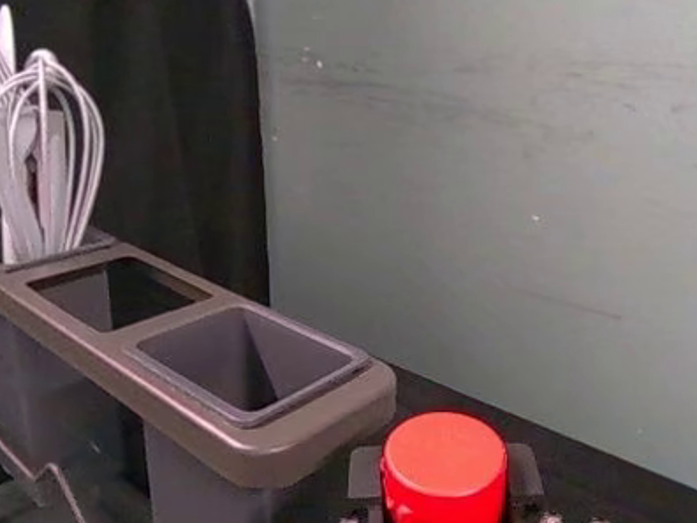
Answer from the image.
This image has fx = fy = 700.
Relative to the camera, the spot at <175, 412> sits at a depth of 20.0 cm.
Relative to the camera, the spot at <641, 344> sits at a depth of 72.0 cm.
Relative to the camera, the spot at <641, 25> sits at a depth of 62.3 cm.
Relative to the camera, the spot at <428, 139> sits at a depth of 81.7 cm.
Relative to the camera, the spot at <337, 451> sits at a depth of 19.6 cm.
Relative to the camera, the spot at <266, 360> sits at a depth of 25.3 cm.
